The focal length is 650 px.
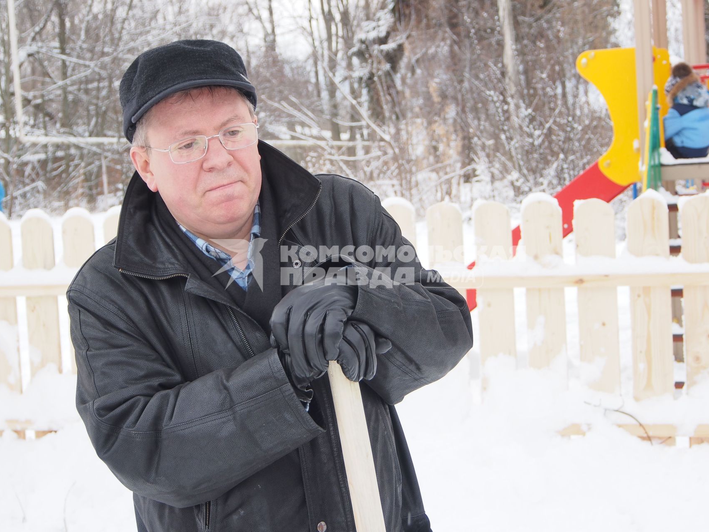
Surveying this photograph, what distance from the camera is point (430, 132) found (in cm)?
1241

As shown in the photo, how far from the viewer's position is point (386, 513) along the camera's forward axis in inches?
62.1

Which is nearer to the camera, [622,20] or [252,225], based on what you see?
[252,225]

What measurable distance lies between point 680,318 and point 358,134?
38.0 feet

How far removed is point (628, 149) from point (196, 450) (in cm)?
464

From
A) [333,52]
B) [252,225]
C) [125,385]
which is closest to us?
[125,385]

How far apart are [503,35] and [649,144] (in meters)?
8.63

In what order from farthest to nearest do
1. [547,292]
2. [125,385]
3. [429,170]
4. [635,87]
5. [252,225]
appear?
[429,170]
[635,87]
[547,292]
[252,225]
[125,385]

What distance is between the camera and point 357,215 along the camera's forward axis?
1712 mm

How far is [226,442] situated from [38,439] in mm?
3147

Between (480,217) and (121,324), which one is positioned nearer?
(121,324)

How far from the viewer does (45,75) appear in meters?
16.8

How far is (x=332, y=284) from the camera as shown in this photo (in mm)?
1300

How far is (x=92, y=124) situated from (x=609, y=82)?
14560 mm

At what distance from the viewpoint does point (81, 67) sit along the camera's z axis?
16659 millimetres

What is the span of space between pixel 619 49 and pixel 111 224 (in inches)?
159

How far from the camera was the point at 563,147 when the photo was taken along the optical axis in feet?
34.4

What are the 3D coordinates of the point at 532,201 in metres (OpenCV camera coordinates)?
(0.98, -0.36, 3.59)

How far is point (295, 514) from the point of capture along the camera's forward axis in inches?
58.0

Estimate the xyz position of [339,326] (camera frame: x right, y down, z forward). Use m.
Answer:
(-0.03, 0.12, 1.25)

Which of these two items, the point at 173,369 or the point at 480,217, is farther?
the point at 480,217

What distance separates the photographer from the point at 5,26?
15281 millimetres

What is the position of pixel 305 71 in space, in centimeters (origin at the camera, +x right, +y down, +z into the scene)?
(-128, -514, 1732)
